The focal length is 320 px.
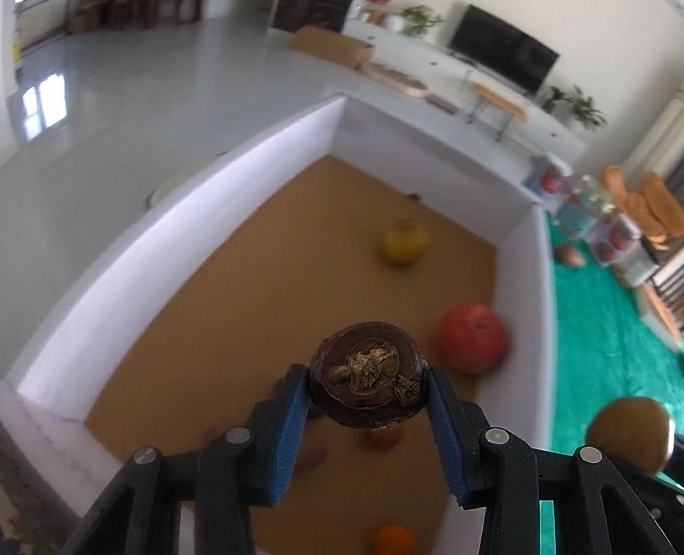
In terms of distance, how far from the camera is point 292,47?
2339 millimetres

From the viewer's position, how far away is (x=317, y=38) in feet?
7.259

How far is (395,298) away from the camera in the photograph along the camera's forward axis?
12.97 inches

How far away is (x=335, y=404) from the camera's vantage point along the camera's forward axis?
111 mm

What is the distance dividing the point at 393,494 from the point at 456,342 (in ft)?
0.475

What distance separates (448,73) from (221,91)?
1839 millimetres

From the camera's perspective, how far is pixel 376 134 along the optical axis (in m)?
0.406

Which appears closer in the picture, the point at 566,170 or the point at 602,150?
the point at 566,170

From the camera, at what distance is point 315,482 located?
20.5 cm

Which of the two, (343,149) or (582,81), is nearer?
(343,149)

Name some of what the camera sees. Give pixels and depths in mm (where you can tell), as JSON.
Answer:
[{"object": "yellow apple", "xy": [405, 242], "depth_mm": 337}, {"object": "orange", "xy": [393, 542], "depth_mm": 174}, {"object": "dark brown mangosteen", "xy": [368, 381], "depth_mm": 111}, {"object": "white box", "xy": [170, 216], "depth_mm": 213}, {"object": "tan fruit", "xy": [630, 434]}, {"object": "red apple", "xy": [472, 338], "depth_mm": 271}]

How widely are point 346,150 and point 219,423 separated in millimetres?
378

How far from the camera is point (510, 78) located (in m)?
2.150

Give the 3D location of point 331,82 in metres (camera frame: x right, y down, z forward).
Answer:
(-0.102, -1.441, 2.087)

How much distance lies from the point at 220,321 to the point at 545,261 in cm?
32.3

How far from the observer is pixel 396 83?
2245mm

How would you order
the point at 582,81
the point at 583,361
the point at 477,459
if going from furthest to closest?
the point at 582,81 > the point at 583,361 > the point at 477,459

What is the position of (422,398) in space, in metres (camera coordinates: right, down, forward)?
(0.029, 0.044, 0.110)
